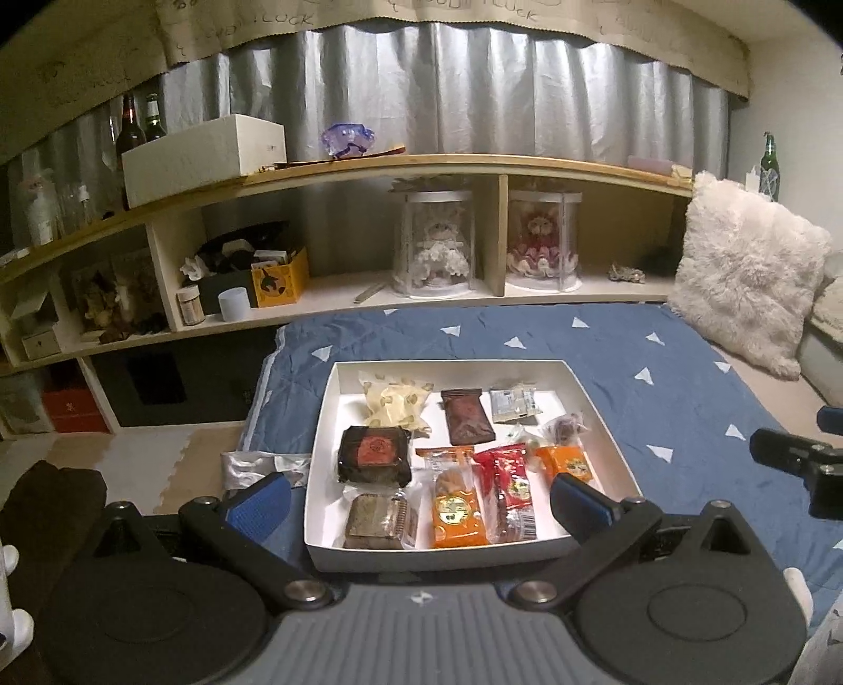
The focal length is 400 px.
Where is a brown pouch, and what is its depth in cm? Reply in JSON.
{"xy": [468, 415], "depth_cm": 48.1}
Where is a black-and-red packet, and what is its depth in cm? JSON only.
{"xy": [374, 454], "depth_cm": 39.6}
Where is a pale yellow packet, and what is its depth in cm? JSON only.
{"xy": [393, 399], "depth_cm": 47.4}
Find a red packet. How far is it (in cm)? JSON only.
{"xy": [507, 489], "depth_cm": 36.8}
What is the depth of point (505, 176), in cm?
63.8
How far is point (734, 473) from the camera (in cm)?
39.3
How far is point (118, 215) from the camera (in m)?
0.564
